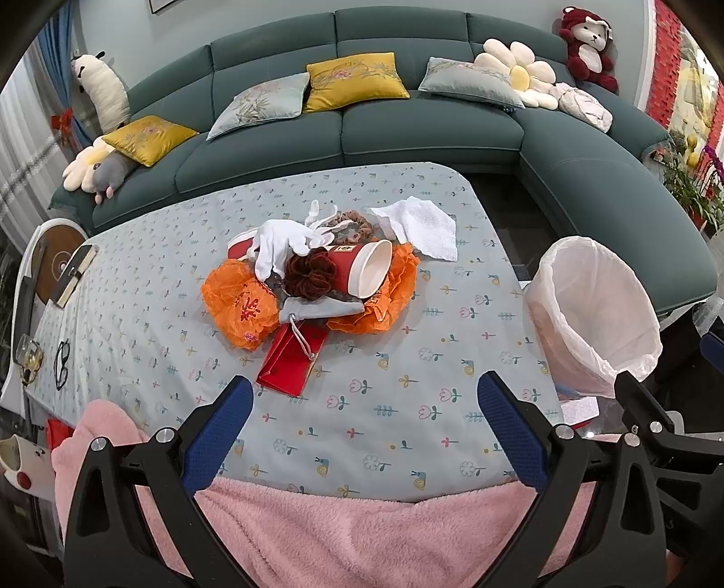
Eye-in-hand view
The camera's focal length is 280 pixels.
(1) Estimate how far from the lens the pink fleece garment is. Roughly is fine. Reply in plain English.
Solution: From the lens, the pink fleece garment is about 0.19 metres away.
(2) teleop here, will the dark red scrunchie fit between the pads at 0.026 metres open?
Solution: No
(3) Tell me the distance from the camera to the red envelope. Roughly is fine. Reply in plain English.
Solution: Measured from the camera, the red envelope is 0.32 metres away.
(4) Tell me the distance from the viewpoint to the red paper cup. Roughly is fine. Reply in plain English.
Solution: In camera coordinates, the red paper cup has a depth of 0.32 metres.
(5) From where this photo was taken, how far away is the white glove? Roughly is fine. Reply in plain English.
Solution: The depth of the white glove is 0.36 metres.
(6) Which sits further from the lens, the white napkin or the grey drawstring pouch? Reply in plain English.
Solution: Comparing the white napkin and the grey drawstring pouch, the more distant object is the white napkin.
